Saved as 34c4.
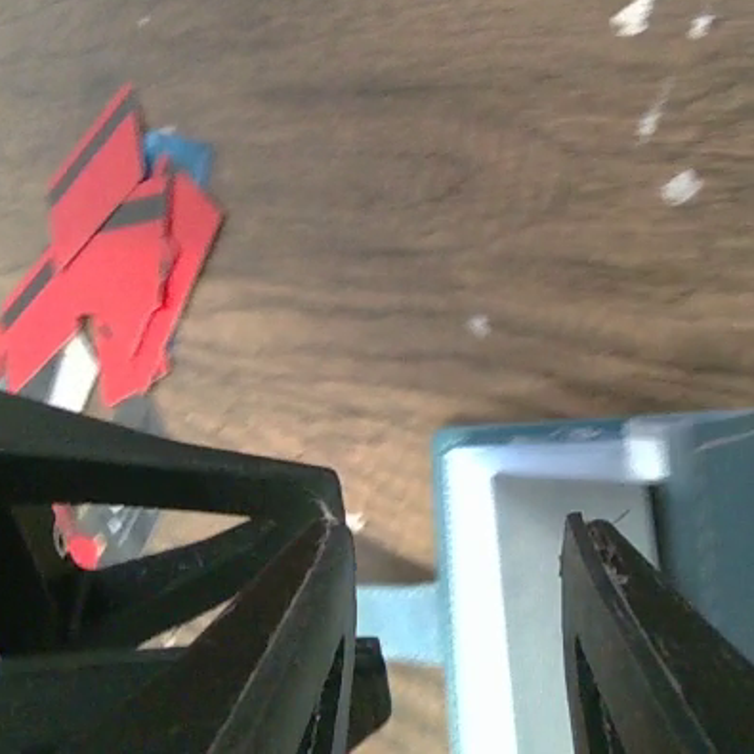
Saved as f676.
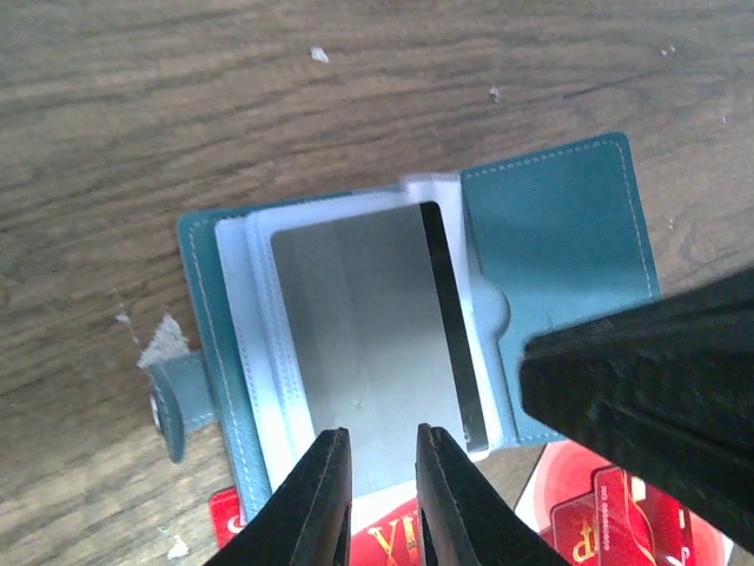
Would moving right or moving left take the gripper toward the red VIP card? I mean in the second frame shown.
Right.
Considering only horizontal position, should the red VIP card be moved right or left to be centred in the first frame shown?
Right.
